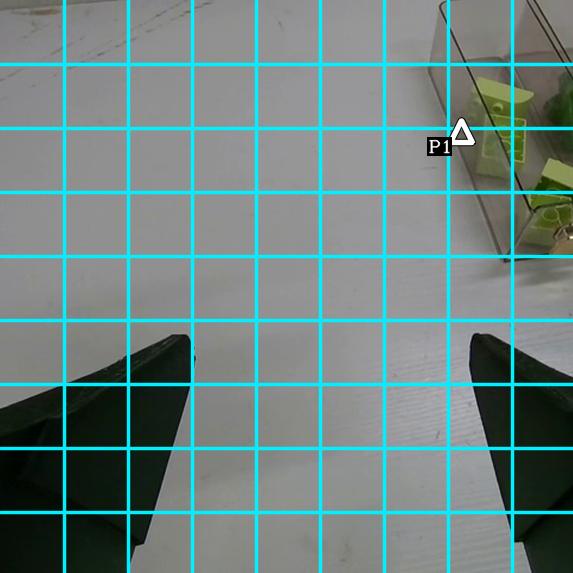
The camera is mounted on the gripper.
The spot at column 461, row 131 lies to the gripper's right.
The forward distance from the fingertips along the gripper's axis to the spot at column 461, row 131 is 10.6 inches.
